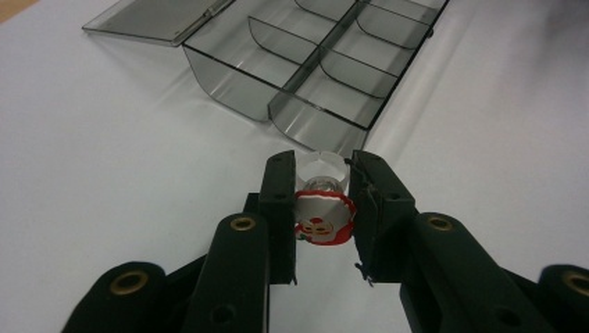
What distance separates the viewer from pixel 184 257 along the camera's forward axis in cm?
16.2

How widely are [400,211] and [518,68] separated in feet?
0.74

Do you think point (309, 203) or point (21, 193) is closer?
point (309, 203)

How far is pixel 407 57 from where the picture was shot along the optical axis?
9.08 inches

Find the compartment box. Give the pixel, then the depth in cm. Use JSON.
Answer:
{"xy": [327, 77], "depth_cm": 21.9}

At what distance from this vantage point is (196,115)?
20.7 centimetres

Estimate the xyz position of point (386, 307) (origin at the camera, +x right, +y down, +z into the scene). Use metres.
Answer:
(0.047, 0.071, 0.149)

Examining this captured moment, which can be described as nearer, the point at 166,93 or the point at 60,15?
the point at 166,93

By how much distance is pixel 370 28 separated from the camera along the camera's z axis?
0.24 metres

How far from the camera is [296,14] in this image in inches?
9.97

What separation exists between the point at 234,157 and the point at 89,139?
9.9 centimetres

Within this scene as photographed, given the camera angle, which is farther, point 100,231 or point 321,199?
point 100,231

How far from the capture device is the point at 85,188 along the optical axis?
0.595 feet

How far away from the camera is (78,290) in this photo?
15.4cm

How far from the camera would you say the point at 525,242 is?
0.542 ft

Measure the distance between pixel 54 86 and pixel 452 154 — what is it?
28.4cm

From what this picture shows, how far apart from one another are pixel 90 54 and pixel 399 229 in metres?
0.27

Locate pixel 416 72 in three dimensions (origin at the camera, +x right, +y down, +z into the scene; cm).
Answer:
(9.2, -7.0, 22.5)

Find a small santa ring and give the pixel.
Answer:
(320,217)
